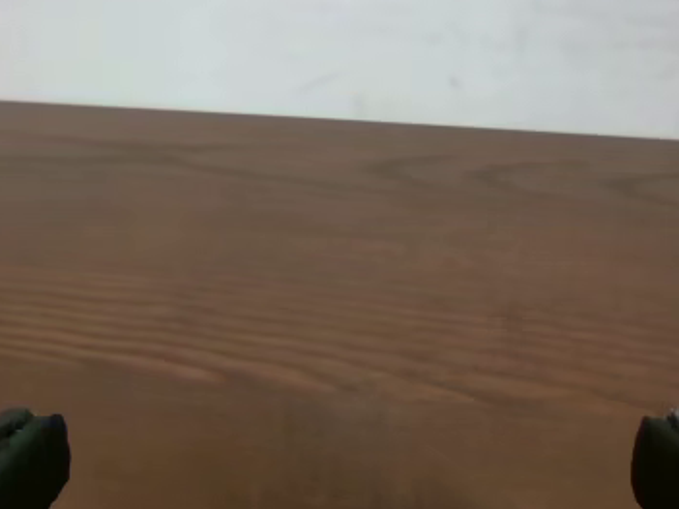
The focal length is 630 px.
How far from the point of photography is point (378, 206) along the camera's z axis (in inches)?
18.85

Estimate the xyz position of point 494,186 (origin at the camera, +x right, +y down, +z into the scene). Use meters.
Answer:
(0.126, -0.055, 0.506)

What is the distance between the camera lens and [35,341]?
357mm

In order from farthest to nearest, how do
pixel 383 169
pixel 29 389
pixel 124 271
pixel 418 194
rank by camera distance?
pixel 383 169
pixel 418 194
pixel 124 271
pixel 29 389

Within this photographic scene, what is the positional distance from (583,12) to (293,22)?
25.8cm

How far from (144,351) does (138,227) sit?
131 mm

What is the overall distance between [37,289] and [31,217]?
0.302ft

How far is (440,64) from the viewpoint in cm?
57.4

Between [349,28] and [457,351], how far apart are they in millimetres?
342

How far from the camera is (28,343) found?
1.167 ft

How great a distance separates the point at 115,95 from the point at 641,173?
0.506m

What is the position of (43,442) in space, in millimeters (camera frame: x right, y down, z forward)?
(-45, 28, 97)

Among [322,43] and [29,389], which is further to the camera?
[322,43]

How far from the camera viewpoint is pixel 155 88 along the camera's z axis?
0.624m

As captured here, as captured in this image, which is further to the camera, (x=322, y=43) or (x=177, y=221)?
(x=322, y=43)

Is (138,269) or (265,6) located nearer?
(138,269)

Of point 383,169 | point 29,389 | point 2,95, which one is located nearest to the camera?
point 29,389

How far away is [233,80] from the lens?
1.998ft

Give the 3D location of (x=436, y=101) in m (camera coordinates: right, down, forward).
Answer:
(0.093, -0.147, 0.594)

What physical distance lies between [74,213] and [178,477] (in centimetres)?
25.6

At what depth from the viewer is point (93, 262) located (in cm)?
41.8

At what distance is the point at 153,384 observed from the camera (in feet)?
1.088

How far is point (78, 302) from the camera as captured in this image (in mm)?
384
